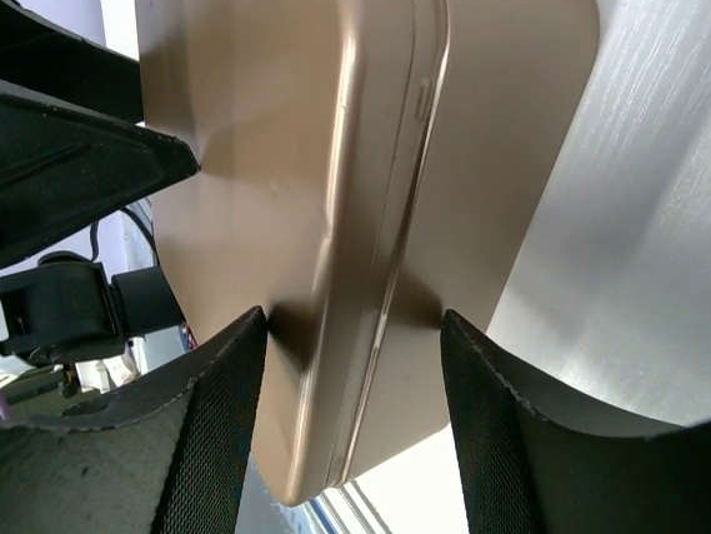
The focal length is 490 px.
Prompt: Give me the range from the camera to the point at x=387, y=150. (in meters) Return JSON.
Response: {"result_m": 0.099}

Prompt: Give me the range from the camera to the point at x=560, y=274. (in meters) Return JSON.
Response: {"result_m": 0.141}

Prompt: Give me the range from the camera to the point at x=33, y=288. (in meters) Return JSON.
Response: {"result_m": 0.391}

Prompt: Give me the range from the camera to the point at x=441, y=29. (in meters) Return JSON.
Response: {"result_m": 0.091}

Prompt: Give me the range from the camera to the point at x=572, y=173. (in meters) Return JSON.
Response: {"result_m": 0.131}

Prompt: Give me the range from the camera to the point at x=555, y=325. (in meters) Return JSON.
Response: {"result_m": 0.146}

